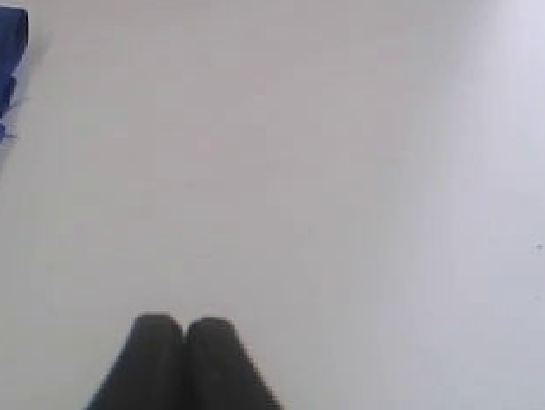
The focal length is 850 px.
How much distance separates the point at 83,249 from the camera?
351mm

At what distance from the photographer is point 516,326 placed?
0.361 meters

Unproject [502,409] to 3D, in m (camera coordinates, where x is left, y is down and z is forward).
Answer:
(-0.082, 0.073, 0.327)

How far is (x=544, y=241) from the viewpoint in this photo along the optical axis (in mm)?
407

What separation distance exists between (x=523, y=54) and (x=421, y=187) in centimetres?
17.3

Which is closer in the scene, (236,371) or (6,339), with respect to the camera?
(236,371)

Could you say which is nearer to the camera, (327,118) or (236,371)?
(236,371)

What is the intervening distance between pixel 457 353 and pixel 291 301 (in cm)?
6.6

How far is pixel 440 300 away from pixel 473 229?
5.4cm

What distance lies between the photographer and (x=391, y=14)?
565mm

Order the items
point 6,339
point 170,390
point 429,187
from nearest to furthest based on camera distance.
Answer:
point 170,390
point 6,339
point 429,187

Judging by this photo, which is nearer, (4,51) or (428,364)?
(428,364)

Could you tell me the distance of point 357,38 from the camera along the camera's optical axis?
53.2cm

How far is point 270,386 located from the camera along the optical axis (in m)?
0.315

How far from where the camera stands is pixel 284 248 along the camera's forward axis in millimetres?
374

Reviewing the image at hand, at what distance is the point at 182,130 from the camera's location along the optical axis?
1.404 feet

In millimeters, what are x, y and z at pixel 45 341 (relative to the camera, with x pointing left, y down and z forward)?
(84, 51, 312)

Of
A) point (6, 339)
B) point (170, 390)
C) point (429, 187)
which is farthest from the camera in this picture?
point (429, 187)

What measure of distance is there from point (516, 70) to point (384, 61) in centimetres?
8.1

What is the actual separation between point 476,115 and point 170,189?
0.189m

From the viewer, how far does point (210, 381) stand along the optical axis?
97 millimetres

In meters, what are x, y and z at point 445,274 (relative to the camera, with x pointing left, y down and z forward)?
(-0.073, 0.029, 0.378)

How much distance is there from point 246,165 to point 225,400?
12.75 inches
